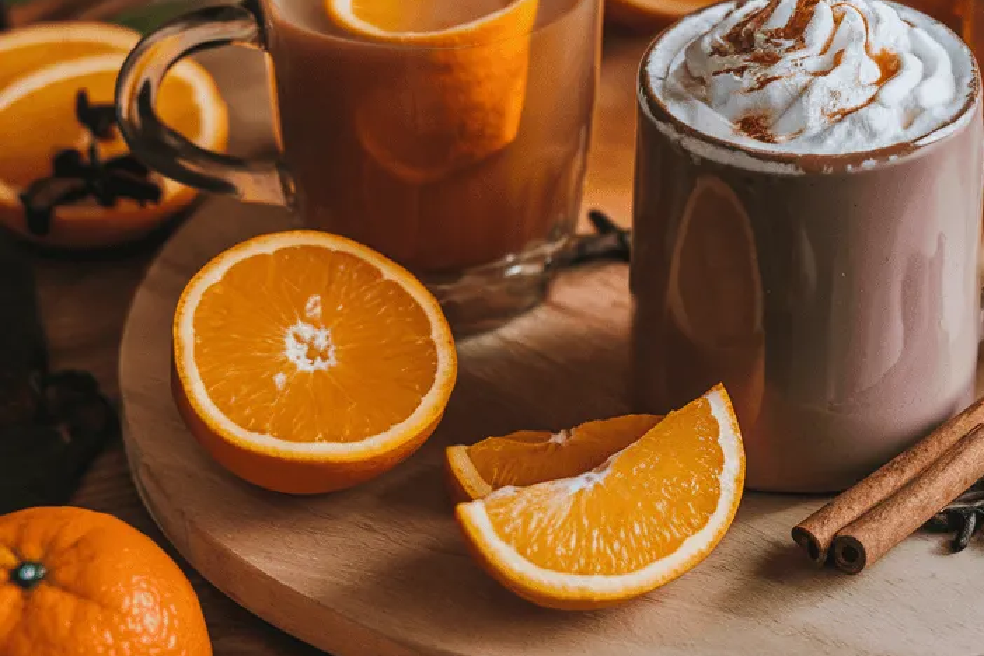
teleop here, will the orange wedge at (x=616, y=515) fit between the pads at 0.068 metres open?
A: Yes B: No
A

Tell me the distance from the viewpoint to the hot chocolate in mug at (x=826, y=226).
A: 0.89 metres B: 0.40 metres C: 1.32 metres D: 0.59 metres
D

